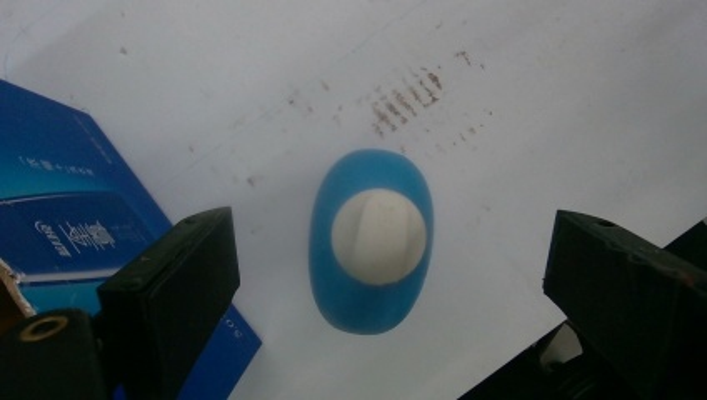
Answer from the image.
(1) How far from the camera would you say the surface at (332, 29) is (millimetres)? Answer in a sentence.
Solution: In camera coordinates, the surface at (332, 29) has a depth of 311 mm.
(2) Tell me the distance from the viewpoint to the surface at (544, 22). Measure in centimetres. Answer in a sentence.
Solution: The distance from the camera to the surface at (544, 22) is 31.7 cm.
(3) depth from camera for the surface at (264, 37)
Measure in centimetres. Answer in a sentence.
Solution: From the lens, the surface at (264, 37) is about 31.0 cm away.
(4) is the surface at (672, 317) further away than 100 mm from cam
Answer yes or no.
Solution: no
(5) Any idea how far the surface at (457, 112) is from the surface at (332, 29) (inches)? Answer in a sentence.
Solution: In the real scene, the surface at (457, 112) and the surface at (332, 29) are separated by 5.1 in, point to point.
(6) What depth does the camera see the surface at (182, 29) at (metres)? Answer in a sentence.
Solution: The surface at (182, 29) is at a depth of 0.308 m.
